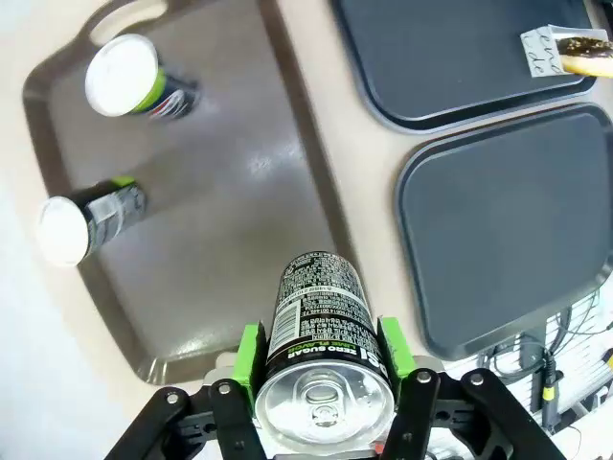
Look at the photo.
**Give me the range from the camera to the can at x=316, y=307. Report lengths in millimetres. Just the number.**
143

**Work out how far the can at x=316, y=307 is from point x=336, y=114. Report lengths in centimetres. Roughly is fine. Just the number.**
22

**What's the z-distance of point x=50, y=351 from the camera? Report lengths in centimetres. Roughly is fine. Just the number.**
38

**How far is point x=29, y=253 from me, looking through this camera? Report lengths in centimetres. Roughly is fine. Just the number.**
34

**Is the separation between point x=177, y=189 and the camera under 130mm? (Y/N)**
N

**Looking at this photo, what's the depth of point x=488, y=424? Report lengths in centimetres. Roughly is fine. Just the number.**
8

